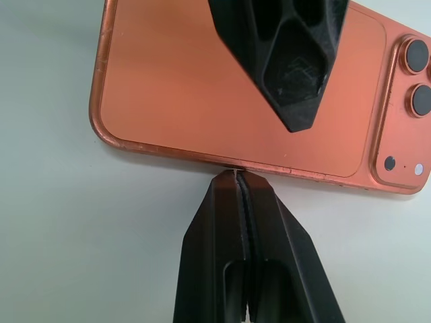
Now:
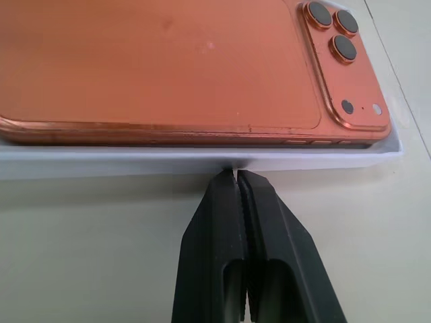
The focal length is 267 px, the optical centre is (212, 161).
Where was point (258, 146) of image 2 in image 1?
moved
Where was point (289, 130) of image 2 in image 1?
moved
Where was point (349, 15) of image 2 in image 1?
out of view
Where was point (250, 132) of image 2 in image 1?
moved
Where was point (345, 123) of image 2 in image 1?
moved
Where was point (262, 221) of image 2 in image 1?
on the gripper
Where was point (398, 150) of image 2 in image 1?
out of view
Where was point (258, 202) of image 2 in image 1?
on the gripper
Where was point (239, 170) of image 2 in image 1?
on the gripper
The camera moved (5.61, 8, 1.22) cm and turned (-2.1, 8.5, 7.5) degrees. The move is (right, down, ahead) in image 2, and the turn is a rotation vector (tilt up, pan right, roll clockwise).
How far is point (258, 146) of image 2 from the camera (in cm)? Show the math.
Match in image 1: it moved, so can't triangulate
Estimated depth ≈ 9.7 cm
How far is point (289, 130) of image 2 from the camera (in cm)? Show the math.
Match in image 1: it moved, so can't triangulate
Estimated depth ≈ 9.6 cm
